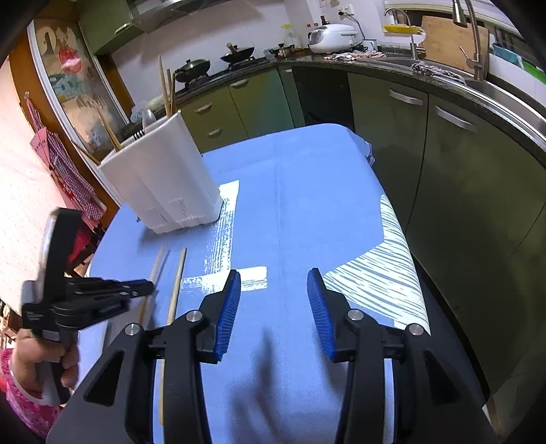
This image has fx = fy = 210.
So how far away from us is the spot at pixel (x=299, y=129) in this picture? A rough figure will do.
0.42 metres

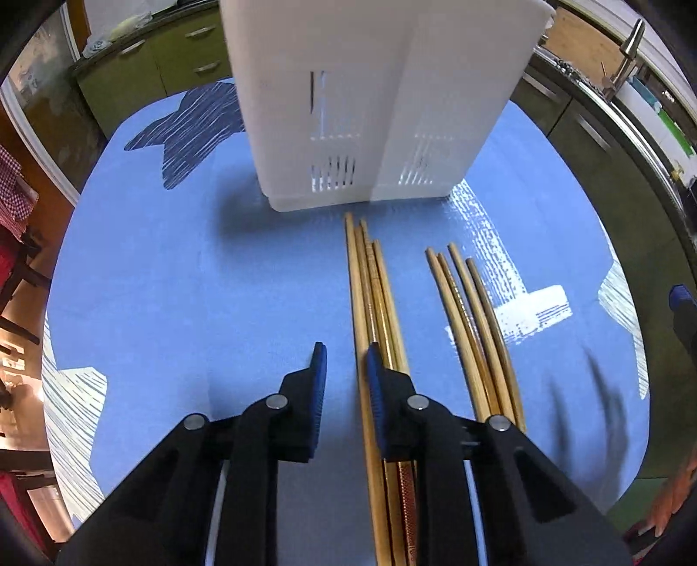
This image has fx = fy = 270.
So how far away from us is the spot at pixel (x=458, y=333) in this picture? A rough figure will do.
0.14 metres

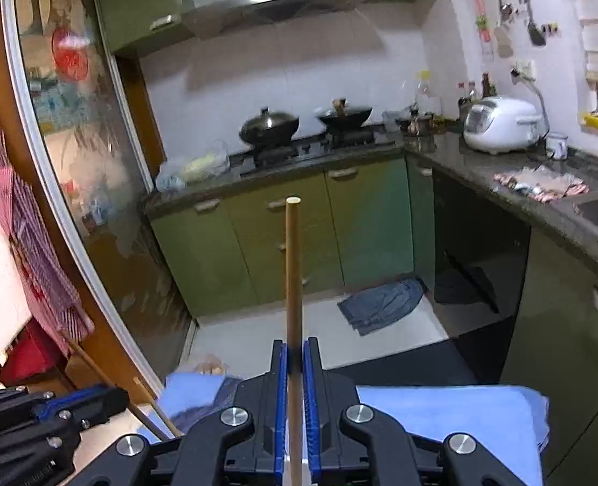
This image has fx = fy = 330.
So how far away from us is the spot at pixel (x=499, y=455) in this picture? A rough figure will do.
0.29 metres

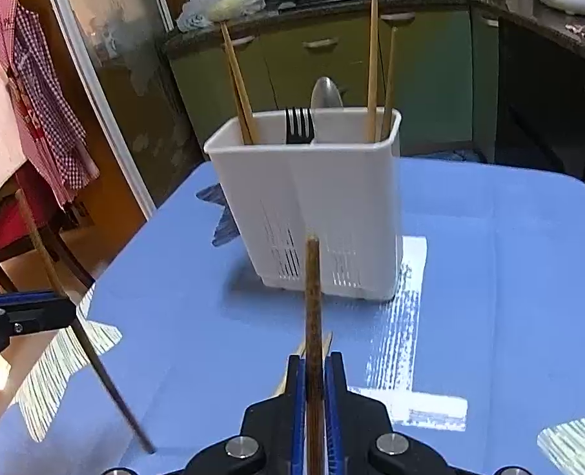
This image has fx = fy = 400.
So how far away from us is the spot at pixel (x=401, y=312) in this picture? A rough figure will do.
0.33 metres

